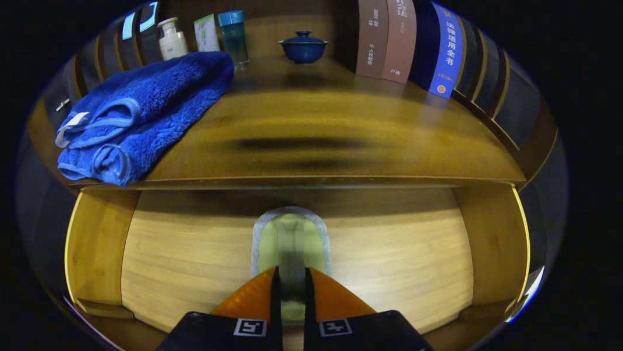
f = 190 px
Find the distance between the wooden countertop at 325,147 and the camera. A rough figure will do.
110 mm
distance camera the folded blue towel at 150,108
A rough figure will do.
80 mm
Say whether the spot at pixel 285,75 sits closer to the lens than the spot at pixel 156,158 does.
nope
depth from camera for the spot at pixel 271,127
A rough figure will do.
122 mm
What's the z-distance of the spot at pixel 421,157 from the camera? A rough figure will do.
111 mm
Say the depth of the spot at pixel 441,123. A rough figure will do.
148 mm
